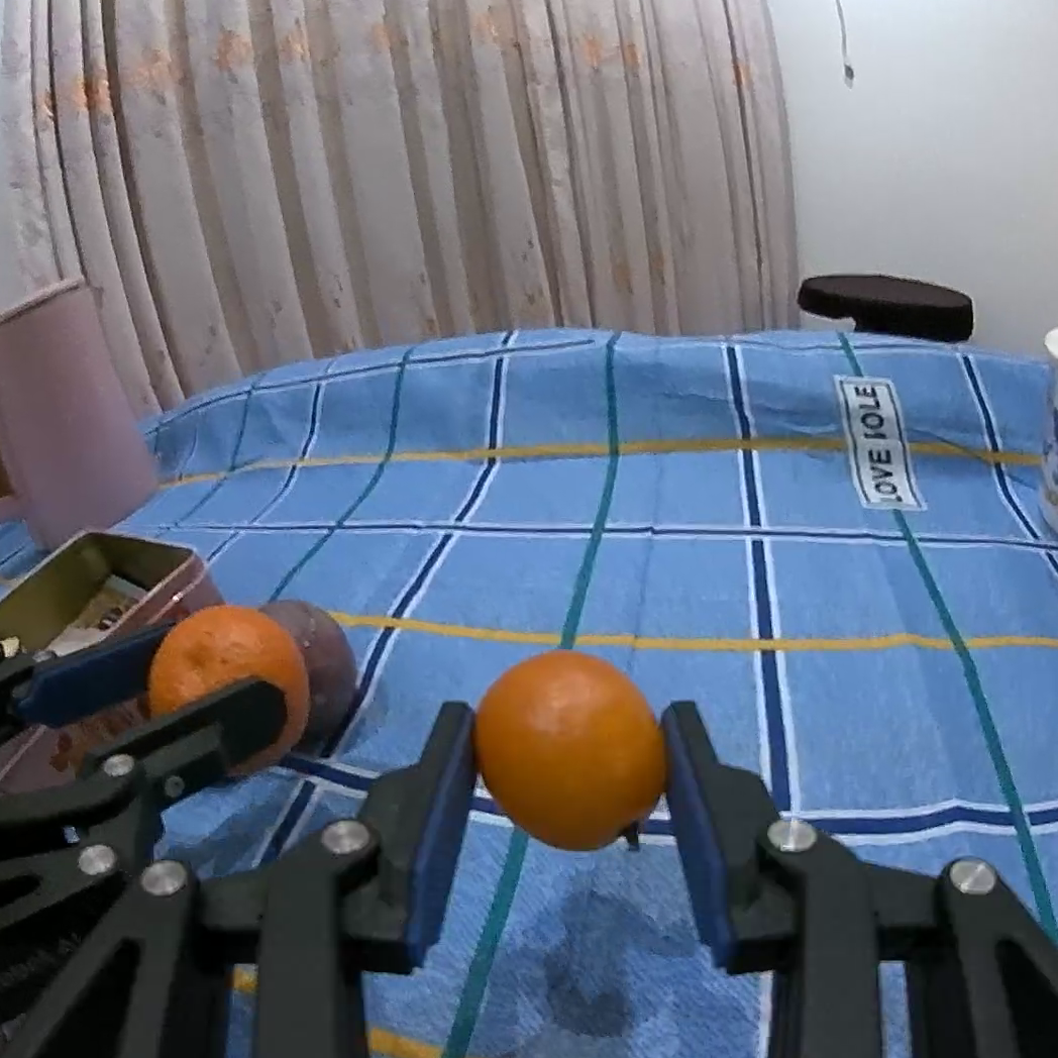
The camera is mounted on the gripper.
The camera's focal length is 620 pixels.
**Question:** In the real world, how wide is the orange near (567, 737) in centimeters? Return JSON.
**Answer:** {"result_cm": 3.3}

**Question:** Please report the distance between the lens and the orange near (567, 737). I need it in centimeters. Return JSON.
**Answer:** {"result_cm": 10.4}

